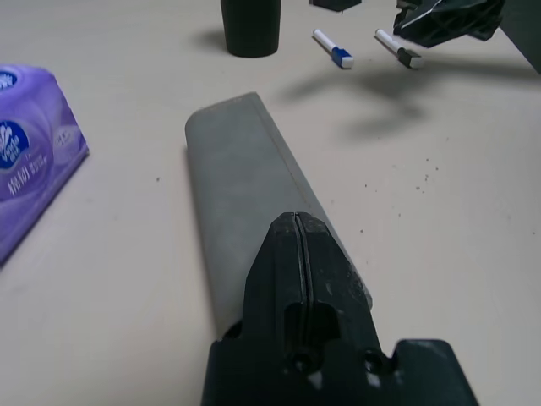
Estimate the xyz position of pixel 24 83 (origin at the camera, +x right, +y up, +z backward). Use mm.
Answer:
(-138, 66, -184)

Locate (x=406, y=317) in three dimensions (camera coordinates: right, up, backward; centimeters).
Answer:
(5.9, -5.1, -14.5)

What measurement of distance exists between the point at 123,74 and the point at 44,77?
16.3 cm

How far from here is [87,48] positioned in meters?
0.40

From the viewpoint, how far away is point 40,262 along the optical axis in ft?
0.56

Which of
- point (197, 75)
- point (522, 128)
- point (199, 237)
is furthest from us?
point (197, 75)

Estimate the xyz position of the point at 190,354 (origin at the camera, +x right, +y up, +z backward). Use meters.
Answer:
(-0.033, -0.063, -0.134)

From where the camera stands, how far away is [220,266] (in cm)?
13.2

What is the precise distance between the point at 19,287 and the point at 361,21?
497 millimetres

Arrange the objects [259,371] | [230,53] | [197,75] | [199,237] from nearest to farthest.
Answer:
[259,371] → [199,237] → [197,75] → [230,53]

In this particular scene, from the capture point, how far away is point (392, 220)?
0.615 feet

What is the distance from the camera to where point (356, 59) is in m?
0.37

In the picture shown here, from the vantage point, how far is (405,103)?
0.29 meters

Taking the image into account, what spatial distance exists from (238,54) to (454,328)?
341mm

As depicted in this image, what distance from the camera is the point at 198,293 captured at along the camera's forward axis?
0.15 m

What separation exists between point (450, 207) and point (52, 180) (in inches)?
9.39

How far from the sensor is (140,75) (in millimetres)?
341

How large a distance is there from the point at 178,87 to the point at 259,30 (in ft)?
0.37

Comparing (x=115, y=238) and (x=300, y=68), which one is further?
(x=300, y=68)

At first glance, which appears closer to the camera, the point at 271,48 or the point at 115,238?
the point at 115,238

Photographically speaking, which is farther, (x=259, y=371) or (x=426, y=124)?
(x=426, y=124)

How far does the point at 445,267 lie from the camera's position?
0.16m

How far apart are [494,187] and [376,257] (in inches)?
3.97
